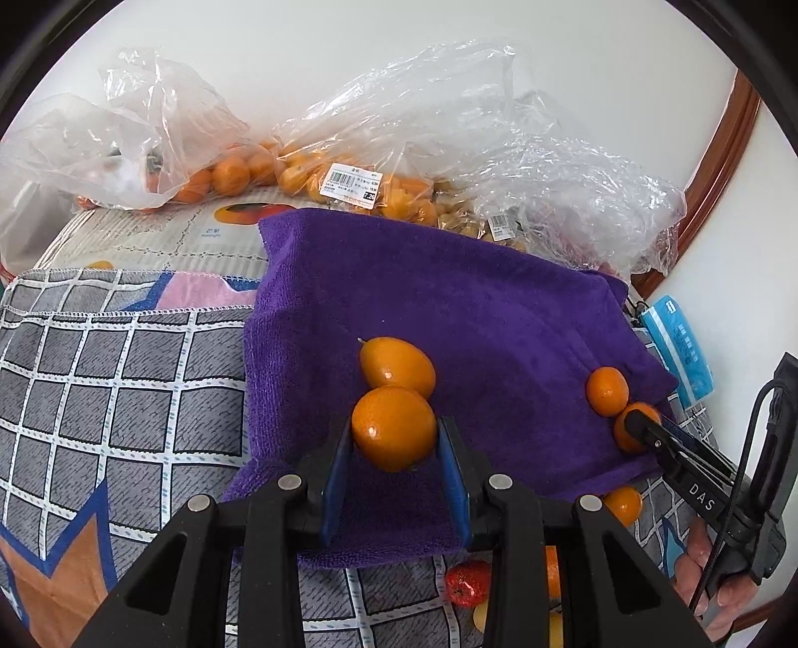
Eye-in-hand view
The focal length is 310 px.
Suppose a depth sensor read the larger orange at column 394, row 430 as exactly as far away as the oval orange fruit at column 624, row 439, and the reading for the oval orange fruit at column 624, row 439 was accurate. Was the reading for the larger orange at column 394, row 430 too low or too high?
Too high.
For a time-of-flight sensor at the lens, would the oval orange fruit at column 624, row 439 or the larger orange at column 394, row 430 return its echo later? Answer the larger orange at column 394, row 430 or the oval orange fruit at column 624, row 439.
The oval orange fruit.
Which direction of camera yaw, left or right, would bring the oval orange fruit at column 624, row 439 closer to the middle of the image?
Right.
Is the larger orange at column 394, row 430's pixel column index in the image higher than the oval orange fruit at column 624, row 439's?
No.
